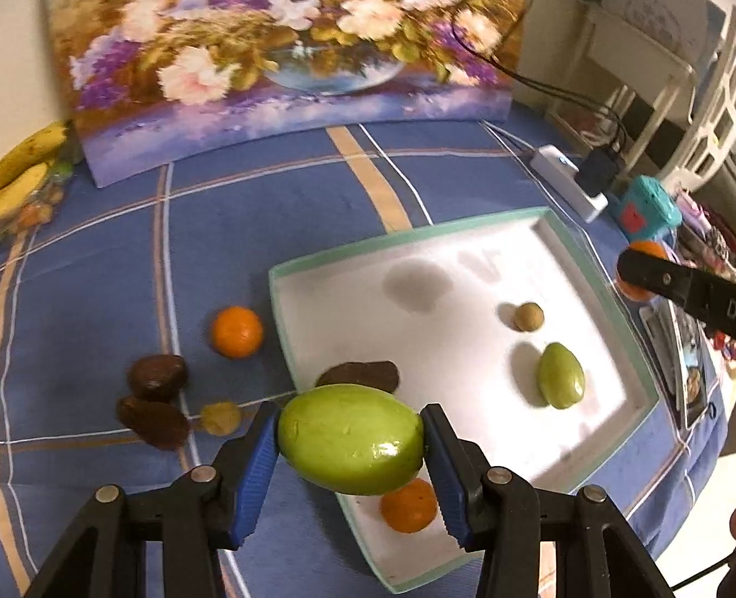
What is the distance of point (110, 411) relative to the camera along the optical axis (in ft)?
0.61

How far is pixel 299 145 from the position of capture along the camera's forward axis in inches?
13.85

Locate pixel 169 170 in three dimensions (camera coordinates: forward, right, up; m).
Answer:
(0.315, -0.221, 0.150)

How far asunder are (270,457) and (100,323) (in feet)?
0.76

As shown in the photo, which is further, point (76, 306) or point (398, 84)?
point (398, 84)

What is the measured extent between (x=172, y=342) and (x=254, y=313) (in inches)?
2.72

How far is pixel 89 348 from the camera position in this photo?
8.07 inches

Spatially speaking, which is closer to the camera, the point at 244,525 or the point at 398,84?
the point at 244,525

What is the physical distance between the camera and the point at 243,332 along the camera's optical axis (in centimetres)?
21.0

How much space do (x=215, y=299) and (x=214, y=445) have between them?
11.1 cm

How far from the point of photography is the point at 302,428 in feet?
0.32

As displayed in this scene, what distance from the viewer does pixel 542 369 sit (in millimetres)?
232

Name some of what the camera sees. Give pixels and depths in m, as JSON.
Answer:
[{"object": "smooth green oval fruit", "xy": [351, 446], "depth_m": 0.094}]

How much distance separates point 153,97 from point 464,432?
433 millimetres

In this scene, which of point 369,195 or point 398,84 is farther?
point 398,84

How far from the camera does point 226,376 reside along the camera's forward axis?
8.56 inches

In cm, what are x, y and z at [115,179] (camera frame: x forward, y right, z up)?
(29.9, -29.5, 14.9)

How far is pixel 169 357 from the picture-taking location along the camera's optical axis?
0.20 metres
